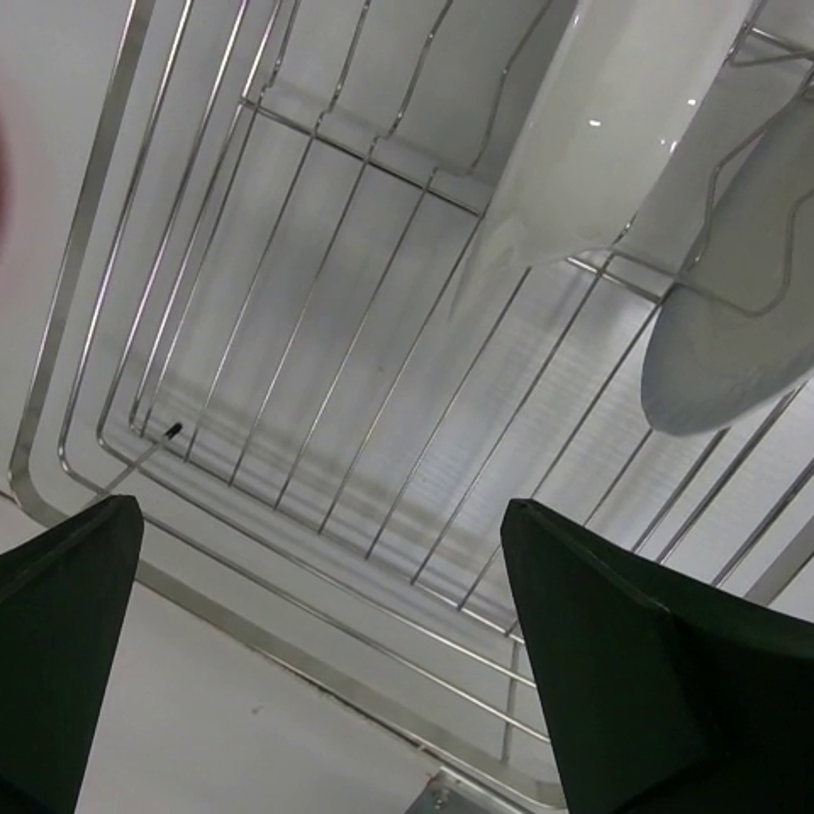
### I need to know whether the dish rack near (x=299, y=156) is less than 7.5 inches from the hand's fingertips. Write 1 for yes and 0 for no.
0

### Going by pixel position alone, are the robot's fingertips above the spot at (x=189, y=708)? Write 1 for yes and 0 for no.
1

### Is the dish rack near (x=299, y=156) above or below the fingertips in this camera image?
above

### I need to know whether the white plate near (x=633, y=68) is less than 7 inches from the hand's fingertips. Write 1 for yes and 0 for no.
1

